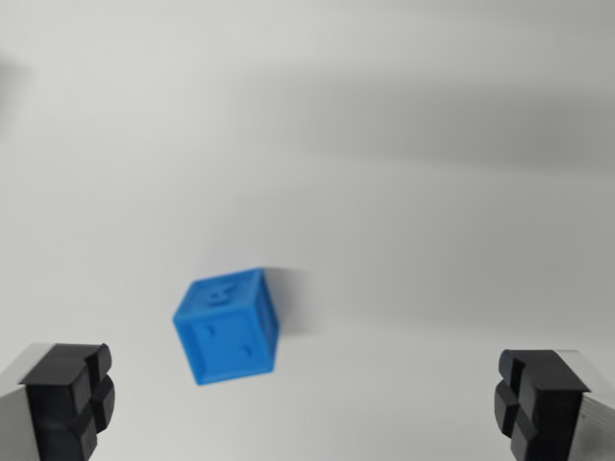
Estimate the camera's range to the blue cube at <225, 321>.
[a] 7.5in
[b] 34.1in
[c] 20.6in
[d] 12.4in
[d] 12.4in
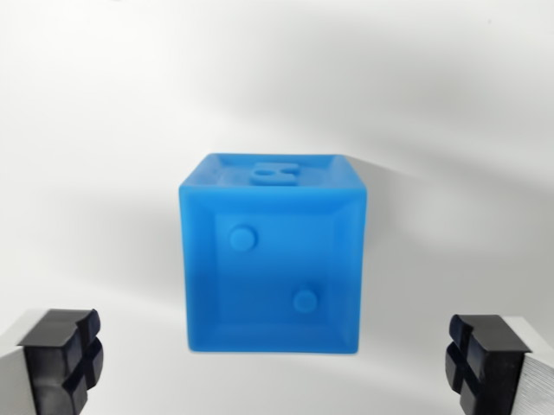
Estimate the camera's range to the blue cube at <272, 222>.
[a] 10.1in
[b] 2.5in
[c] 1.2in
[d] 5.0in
[d] 5.0in
